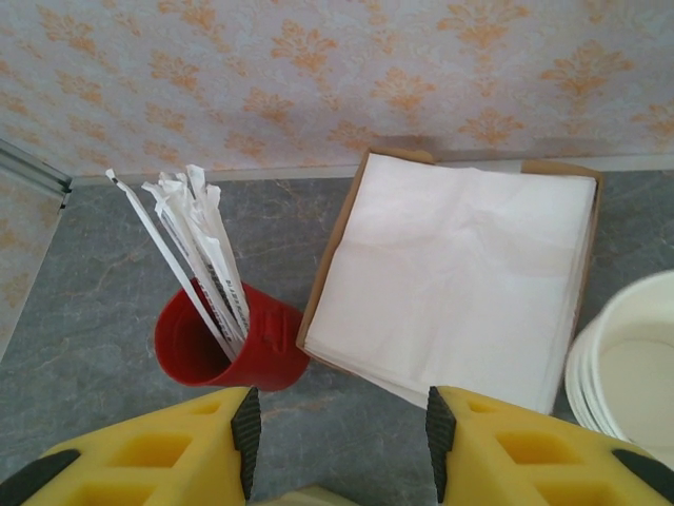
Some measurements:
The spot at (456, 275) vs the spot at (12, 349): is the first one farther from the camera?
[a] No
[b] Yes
a
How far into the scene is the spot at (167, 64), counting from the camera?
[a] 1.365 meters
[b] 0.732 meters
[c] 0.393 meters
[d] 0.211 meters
c
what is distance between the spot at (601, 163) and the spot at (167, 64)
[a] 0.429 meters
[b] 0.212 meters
a
